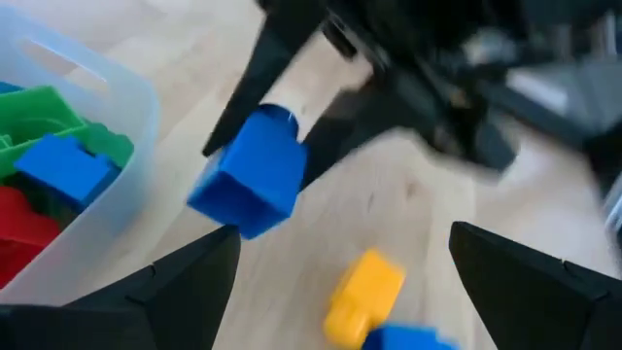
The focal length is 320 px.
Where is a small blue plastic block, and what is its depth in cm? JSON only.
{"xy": [76, 173], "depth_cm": 14.4}
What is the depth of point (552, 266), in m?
0.070
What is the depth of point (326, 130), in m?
0.148
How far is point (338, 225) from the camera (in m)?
0.252
